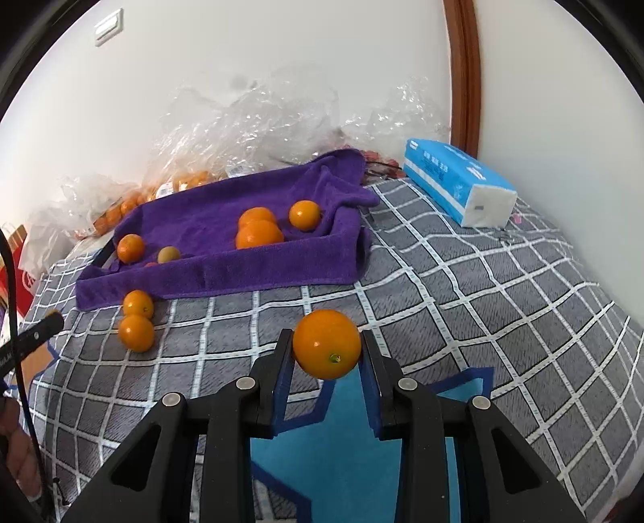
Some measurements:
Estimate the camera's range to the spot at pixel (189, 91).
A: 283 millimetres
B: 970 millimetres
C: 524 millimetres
A

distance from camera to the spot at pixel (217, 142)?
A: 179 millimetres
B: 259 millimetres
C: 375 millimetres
C

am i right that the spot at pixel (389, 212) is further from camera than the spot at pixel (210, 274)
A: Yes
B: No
A

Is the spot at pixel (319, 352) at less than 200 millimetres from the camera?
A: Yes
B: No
A

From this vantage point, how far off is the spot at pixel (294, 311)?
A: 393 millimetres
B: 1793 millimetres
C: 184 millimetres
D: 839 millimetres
C

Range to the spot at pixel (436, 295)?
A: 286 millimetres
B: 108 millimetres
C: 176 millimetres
C

